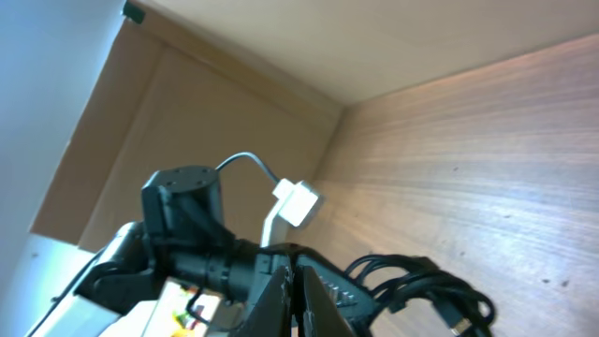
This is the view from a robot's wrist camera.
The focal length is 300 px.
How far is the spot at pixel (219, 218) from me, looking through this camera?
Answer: About 29.7 cm.
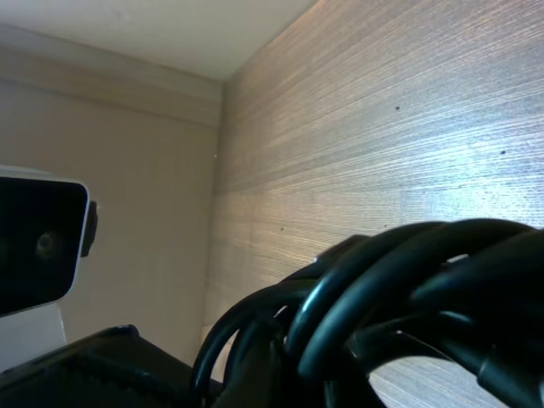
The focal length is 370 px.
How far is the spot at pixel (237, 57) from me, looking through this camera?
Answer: About 76.5 cm.
